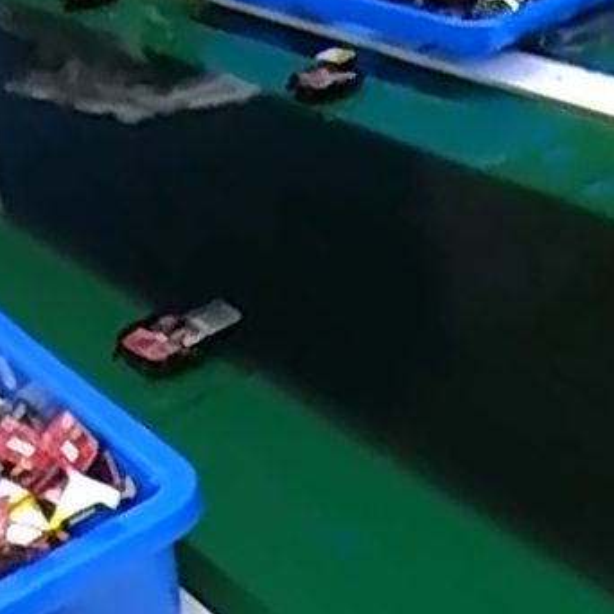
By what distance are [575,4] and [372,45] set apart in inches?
5.52

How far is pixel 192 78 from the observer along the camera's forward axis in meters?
1.215

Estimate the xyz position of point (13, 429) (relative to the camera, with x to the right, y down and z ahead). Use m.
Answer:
(-0.102, 0.042, 0.478)

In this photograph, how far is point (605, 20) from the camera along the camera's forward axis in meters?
0.844

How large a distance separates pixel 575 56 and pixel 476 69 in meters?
0.068

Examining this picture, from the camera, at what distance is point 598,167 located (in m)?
0.705

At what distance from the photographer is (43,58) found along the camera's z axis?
1297 millimetres

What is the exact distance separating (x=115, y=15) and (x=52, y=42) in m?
0.207

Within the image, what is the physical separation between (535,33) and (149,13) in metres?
0.447

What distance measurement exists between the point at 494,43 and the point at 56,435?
1.471ft

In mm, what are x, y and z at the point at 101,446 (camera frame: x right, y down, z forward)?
(-68, 46, 456)

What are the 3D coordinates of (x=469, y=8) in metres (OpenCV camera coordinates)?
(0.105, -0.193, 0.853)

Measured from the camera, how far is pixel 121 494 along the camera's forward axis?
1.458ft

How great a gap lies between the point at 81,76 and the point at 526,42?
1.822 ft

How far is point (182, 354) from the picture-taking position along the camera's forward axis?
1.980 ft

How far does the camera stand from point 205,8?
1011mm

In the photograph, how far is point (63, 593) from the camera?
40.6 centimetres

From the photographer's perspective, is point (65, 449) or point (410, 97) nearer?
point (65, 449)

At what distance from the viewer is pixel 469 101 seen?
837 millimetres
